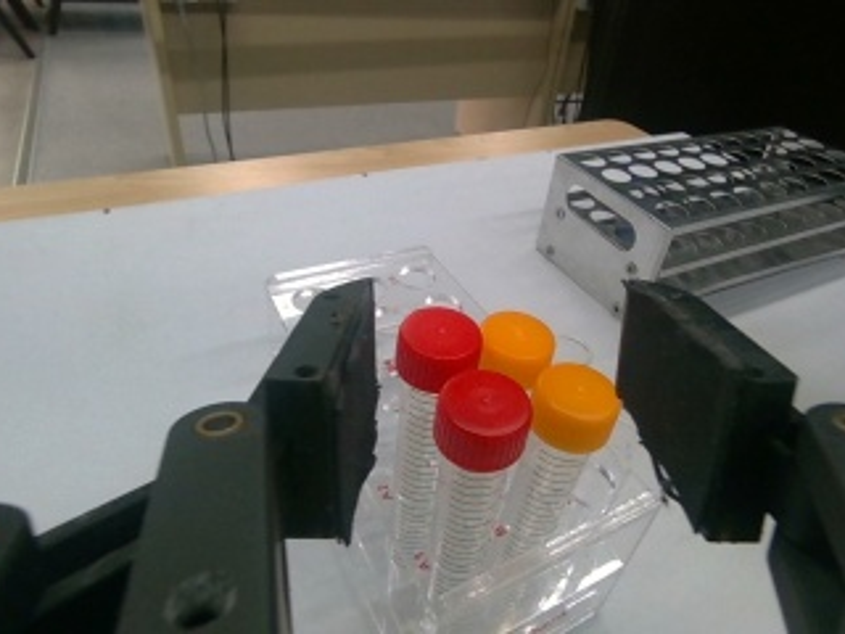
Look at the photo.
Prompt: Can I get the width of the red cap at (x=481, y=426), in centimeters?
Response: 1.9 centimeters.

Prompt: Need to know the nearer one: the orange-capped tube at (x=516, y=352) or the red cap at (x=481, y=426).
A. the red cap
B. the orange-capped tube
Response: A

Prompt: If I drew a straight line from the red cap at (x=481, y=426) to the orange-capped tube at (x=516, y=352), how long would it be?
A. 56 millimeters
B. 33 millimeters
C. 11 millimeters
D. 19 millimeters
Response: B

